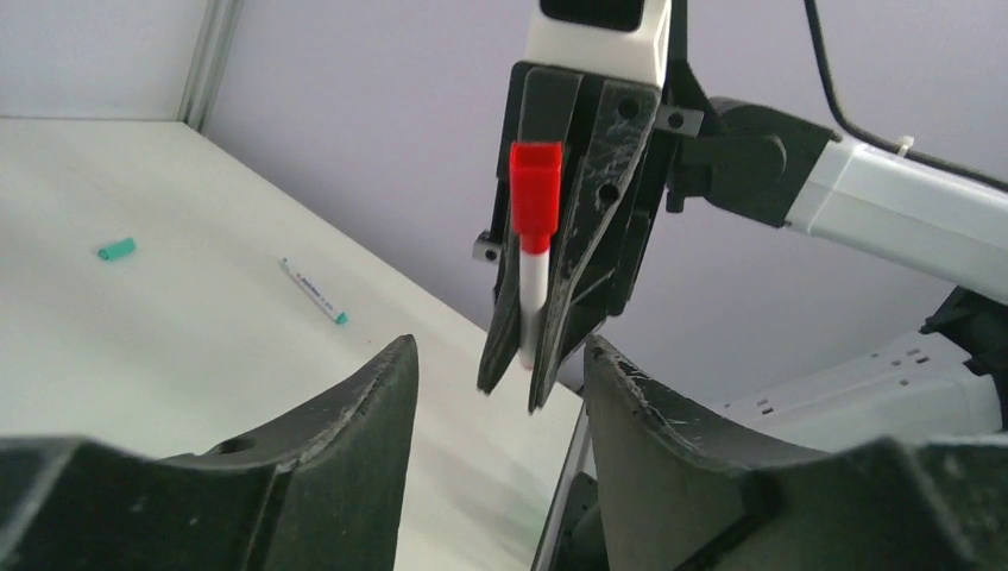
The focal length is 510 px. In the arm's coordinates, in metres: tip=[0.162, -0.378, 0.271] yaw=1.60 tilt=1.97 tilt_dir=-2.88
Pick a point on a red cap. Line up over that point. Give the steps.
Red cap: at (536, 157)
Spot straight below the gripper: below the image
Error right in the image ≈ -0.018 m
Error up in the image ≈ 0.008 m
Image right, in the arm's axes = (cos(yaw), sin(yaw)) = (cos(1.60), sin(1.60)) = (-0.029, 1.000)
Image up, in the arm's axes = (-sin(yaw), cos(yaw)) = (-1.000, -0.029)
Move = error right × image right + error up × image up = -0.018 × (-0.029, 1.000) + 0.008 × (-1.000, -0.029) = (-0.007, -0.018) m
Goal = tip + move = (0.162, -0.378) + (-0.007, -0.018) = (0.155, -0.396) m
Length of the move = √((-0.007)² + (-0.018)²) = 0.019 m
Already lined up (within 0.02 m)? 0.019 < 0.02, so yes
